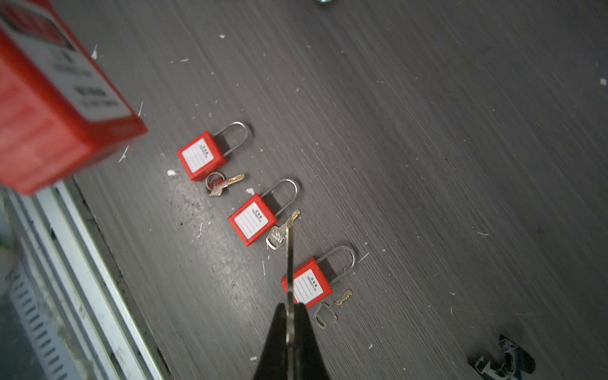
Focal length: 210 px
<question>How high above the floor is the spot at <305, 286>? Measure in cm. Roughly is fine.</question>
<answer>~2 cm</answer>
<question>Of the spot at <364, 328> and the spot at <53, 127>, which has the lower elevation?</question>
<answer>the spot at <364, 328></answer>
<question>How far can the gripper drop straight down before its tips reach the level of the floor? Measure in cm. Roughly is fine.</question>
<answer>~16 cm</answer>
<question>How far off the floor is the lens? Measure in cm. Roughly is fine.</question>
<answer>~26 cm</answer>
